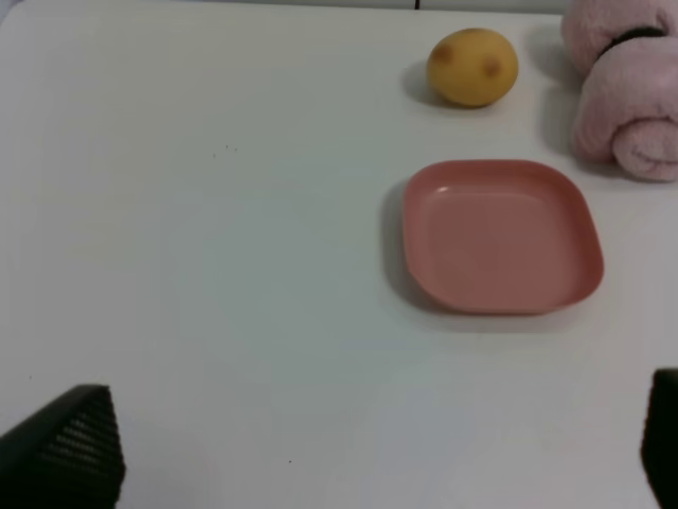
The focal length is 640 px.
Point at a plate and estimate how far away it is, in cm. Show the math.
Position in the image: (499, 237)
Edge pixels: (404, 237), (598, 237)
Size in pixels = 598 − 404 = 194 px
Real size ≈ 13.4 cm
Depth = focal length × real size ÷ size in pixels = 640 × 13.4 ÷ 194 = 44.2 cm
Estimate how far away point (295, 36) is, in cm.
61.9
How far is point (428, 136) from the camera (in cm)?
53.4
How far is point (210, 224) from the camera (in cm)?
46.5
